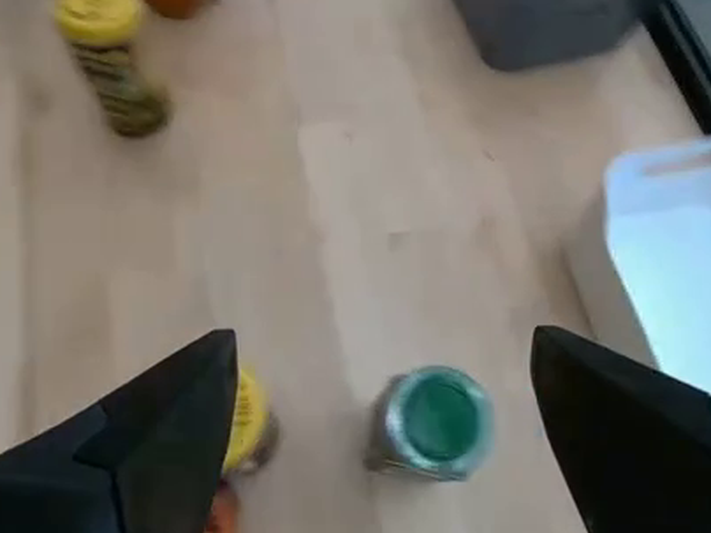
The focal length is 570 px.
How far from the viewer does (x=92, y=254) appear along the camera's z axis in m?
0.368

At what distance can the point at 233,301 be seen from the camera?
362 mm

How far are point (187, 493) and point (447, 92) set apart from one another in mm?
403

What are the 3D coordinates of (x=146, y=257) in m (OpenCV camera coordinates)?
(-0.138, -0.006, 0.369)

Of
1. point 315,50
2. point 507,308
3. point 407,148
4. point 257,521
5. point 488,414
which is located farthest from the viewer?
point 315,50

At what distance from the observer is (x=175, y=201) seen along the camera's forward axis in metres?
0.386

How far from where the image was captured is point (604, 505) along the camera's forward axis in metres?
0.084

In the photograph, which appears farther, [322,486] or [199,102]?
[199,102]

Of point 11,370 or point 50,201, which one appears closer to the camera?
point 11,370

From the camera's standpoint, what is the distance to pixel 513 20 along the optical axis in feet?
1.306

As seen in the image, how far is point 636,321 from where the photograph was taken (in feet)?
1.042

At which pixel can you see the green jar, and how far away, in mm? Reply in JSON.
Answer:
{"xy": [433, 421], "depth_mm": 237}

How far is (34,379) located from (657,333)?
1.277ft

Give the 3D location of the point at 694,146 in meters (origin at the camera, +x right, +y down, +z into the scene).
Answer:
(0.194, -0.069, 0.332)

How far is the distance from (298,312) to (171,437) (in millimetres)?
289

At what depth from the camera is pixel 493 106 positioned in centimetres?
43.3

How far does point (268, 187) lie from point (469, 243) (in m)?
0.143

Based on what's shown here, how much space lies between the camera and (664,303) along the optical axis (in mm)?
379
